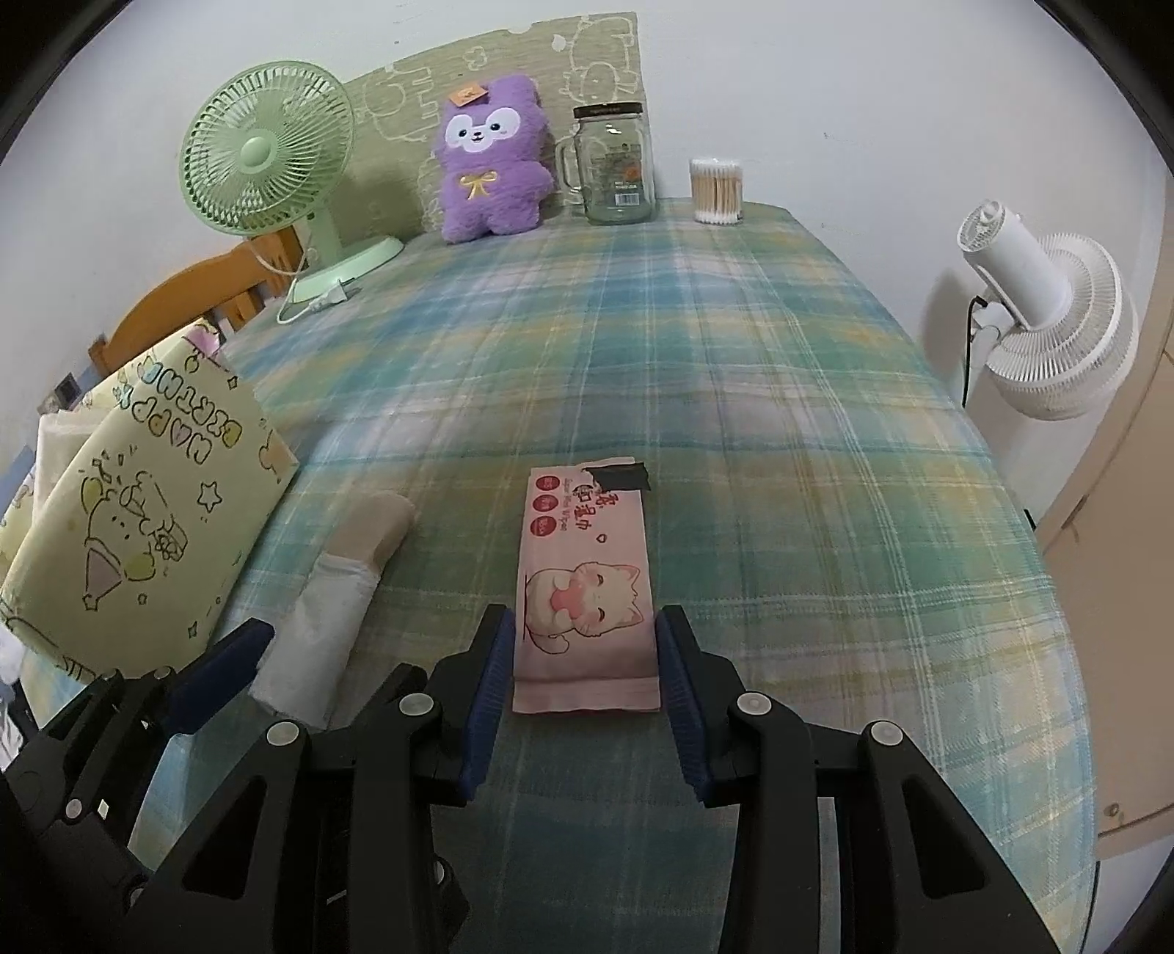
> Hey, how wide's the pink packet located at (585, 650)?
Around 3.9 cm
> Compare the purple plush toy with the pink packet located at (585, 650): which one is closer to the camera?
The pink packet
